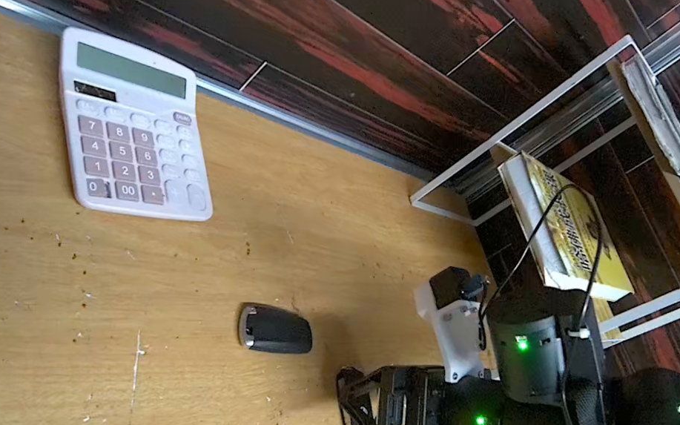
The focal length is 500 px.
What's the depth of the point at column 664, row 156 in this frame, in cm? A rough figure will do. Approx. 57 centimeters
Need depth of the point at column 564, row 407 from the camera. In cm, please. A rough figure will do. Approx. 30 centimeters
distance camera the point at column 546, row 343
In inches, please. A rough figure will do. Approx. 12 inches
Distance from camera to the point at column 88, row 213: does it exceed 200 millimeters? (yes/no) Yes
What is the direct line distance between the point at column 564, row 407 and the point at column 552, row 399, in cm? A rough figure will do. Approx. 1 centimeter
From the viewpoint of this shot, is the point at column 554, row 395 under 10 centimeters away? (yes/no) No
